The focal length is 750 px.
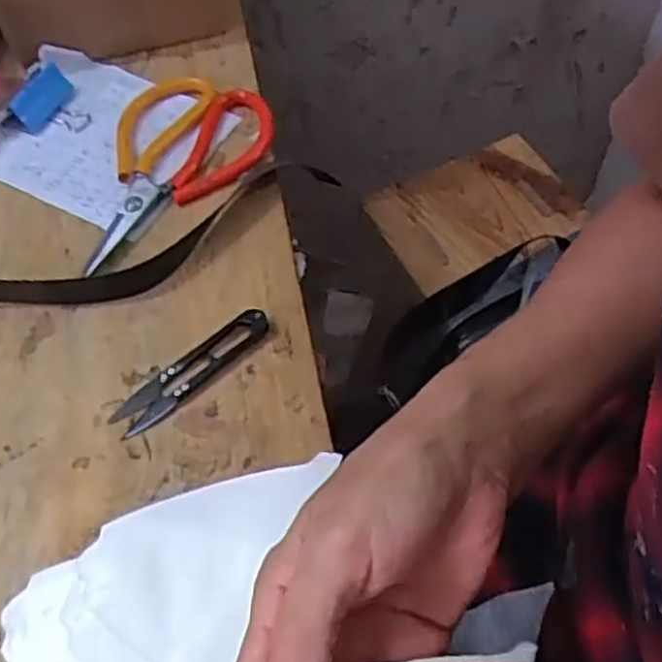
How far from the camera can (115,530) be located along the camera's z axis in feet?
1.269

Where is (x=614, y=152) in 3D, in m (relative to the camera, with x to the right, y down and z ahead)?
(0.438, -0.275, 1.137)

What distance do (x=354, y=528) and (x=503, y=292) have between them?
0.464m

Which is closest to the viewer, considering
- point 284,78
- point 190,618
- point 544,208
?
point 190,618

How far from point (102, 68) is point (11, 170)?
11.3 cm

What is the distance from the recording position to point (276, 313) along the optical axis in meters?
0.456

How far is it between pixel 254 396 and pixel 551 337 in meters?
0.180

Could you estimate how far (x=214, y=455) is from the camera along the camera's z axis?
412 millimetres

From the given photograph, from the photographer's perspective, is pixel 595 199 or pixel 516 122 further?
pixel 595 199

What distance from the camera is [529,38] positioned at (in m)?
0.944

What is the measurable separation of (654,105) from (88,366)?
333 millimetres

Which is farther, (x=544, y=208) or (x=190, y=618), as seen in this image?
(x=544, y=208)

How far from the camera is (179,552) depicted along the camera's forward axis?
0.380 meters

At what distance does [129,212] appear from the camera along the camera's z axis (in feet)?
1.620

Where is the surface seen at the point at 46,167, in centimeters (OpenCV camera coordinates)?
(-20.4, -11.7, 53.6)

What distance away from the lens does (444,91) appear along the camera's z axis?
99.3 cm

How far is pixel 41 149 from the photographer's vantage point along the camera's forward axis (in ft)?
1.794

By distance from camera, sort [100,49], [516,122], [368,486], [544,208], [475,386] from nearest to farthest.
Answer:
[368,486] → [475,386] → [100,49] → [544,208] → [516,122]

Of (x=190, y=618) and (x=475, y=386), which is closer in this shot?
(x=475, y=386)

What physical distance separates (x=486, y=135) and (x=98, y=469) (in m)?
0.818

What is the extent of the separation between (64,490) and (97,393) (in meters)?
0.059

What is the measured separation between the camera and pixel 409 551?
247mm

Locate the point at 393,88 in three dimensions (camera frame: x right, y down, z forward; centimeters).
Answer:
(8.2, -32.0, 97.9)
